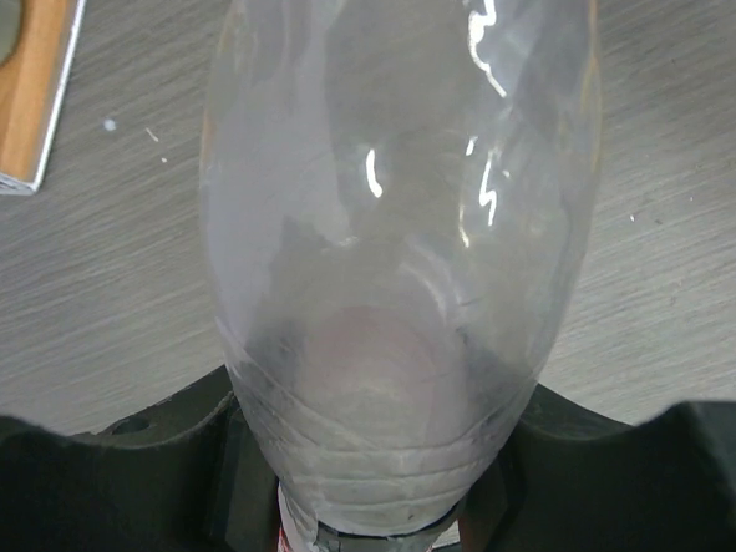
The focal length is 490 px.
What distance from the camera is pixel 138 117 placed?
1.044 ft

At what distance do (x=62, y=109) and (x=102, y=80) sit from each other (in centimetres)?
3.5

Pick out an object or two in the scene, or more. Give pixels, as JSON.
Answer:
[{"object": "clear plastic bottle", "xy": [396, 259]}]

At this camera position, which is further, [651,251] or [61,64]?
[61,64]

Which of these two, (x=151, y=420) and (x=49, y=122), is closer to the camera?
(x=151, y=420)

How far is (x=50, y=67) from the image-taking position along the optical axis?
313 millimetres

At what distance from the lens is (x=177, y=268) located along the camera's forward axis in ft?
1.09

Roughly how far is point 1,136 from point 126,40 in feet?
0.34

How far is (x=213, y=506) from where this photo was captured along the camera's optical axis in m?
0.07

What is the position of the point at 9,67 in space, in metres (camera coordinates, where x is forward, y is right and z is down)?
(0.313, -0.228, -0.132)

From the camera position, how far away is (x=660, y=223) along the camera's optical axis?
0.28 meters

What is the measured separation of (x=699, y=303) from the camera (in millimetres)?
286

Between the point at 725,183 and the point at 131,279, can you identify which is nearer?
the point at 725,183

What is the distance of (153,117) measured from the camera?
31.7 centimetres

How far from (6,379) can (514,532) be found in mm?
413

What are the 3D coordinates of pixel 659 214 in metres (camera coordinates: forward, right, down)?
(0.281, 0.172, -0.036)

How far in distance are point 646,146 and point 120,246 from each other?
0.34 meters

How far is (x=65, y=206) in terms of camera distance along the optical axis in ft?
1.10
